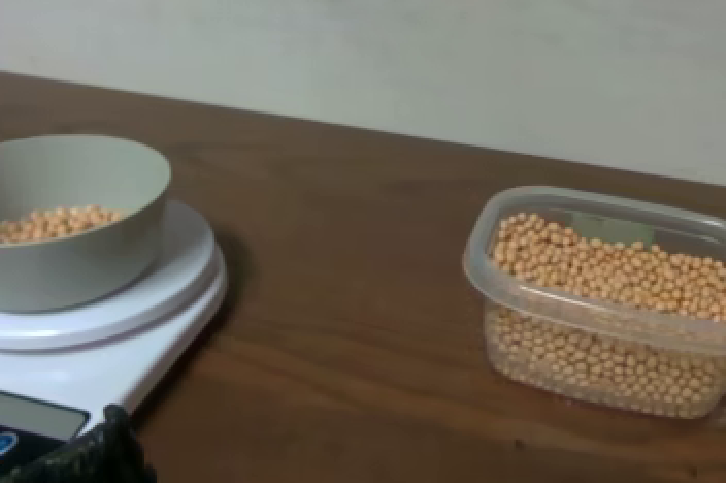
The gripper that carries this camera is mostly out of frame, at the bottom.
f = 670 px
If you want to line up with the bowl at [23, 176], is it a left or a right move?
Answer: left
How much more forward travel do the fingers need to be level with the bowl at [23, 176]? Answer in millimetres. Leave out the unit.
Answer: 271
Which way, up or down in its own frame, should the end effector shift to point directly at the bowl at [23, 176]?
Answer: down
